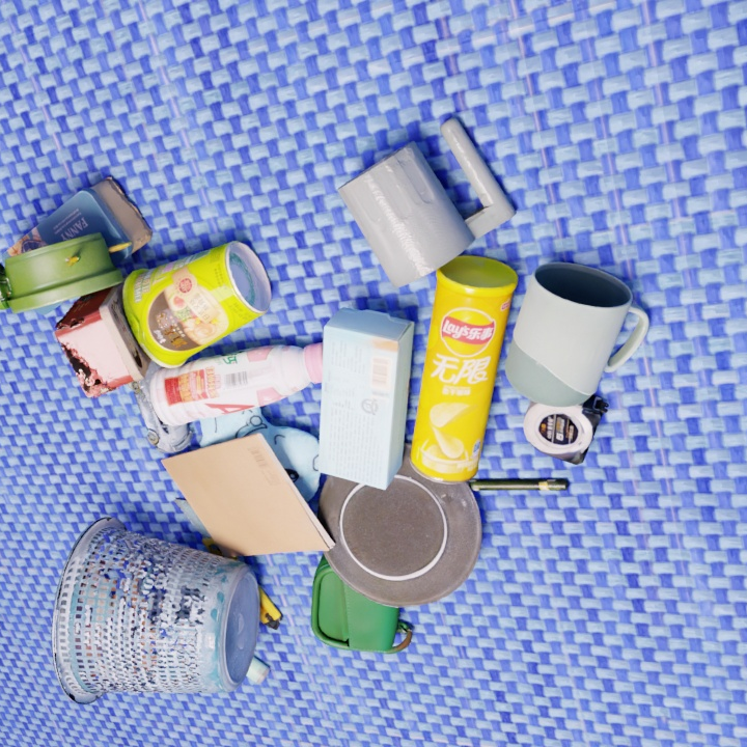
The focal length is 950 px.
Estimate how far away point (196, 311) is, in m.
0.922
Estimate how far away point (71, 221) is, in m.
1.014
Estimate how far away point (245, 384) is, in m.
0.981
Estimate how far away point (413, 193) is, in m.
0.797
